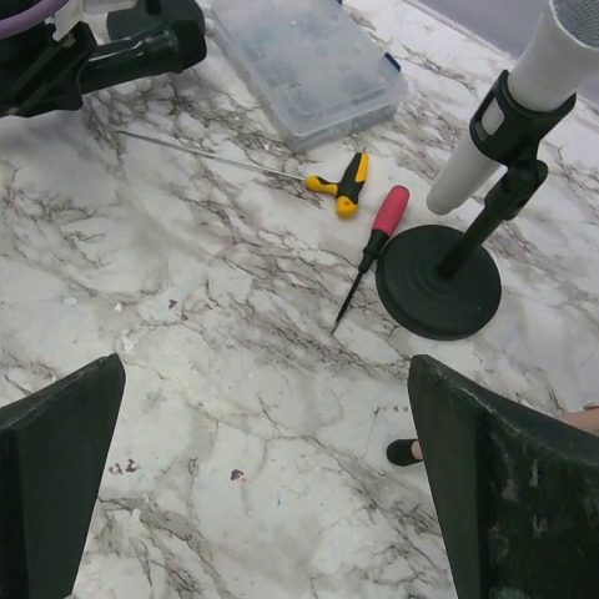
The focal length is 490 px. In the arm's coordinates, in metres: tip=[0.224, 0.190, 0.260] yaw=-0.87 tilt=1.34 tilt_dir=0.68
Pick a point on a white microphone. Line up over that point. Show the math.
White microphone: pixel (582, 36)
Going straight down, the gripper lands at: (253, 477)
Offset right in the image: about 0.140 m
Offset up in the image: about 0.151 m
Image right, in the arm's axes = (cos(yaw), sin(yaw)) = (cos(-0.87), sin(-0.87)) = (0.645, -0.764)
Image up, in the arm's axes = (-sin(yaw), cos(yaw)) = (0.764, 0.645)
Move = offset right * image right + offset up * image up = 0.140 * (0.645, -0.764) + 0.151 * (0.764, 0.645) = (0.206, -0.010) m
New position = tip + move = (0.224, 0.190) + (0.206, -0.010) = (0.430, 0.180) m
Distance to move = sqrt(0.206^2 + (-0.010)^2) = 0.206 m
Lined up before the move (within 0.02 m)? 0.206 >= 0.02, so no
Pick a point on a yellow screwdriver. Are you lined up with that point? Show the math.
Yellow screwdriver: pixel (346, 190)
Going straight down, the gripper lands at: (253, 477)
Offset right in the image: about 0.085 m
Offset up in the image: about 0.258 m
Image right, in the arm's axes = (cos(yaw), sin(yaw)) = (cos(-0.87), sin(-0.87)) = (0.645, -0.764)
Image up, in the arm's axes = (-sin(yaw), cos(yaw)) = (0.764, 0.645)
Move = offset right * image right + offset up * image up = 0.085 * (0.645, -0.764) + 0.258 * (0.764, 0.645) = (0.252, 0.101) m
New position = tip + move = (0.224, 0.190) + (0.252, 0.101) = (0.476, 0.291) m
Distance to move = sqrt(0.252^2 + 0.101^2) = 0.271 m
Lined up (within 0.02 m)? 0.271 >= 0.02, so no
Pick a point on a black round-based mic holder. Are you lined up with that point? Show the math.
Black round-based mic holder: pixel (441, 308)
Going straight down, the gripper lands at: (253, 477)
Offset right in the image: about 0.158 m
Offset up in the image: about 0.133 m
Image right, in the arm's axes = (cos(yaw), sin(yaw)) = (cos(-0.87), sin(-0.87)) = (0.645, -0.764)
Image up, in the arm's axes = (-sin(yaw), cos(yaw)) = (0.764, 0.645)
Move = offset right * image right + offset up * image up = 0.158 * (0.645, -0.764) + 0.133 * (0.764, 0.645) = (0.204, -0.035) m
New position = tip + move = (0.224, 0.190) + (0.204, -0.035) = (0.428, 0.155) m
Distance to move = sqrt(0.204^2 + (-0.035)^2) = 0.207 m
Lined up (within 0.02 m)? 0.207 >= 0.02, so no
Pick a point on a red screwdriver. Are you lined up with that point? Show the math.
Red screwdriver: pixel (391, 212)
Going straight down, the gripper lands at: (253, 477)
Offset right in the image: about 0.124 m
Offset up in the image: about 0.229 m
Image right, in the arm's axes = (cos(yaw), sin(yaw)) = (cos(-0.87), sin(-0.87)) = (0.645, -0.764)
Image up, in the arm's axes = (-sin(yaw), cos(yaw)) = (0.764, 0.645)
Move = offset right * image right + offset up * image up = 0.124 * (0.645, -0.764) + 0.229 * (0.764, 0.645) = (0.255, 0.053) m
New position = tip + move = (0.224, 0.190) + (0.255, 0.053) = (0.479, 0.243) m
Distance to move = sqrt(0.255^2 + 0.053^2) = 0.260 m
Lined up (within 0.02 m)? 0.260 >= 0.02, so no
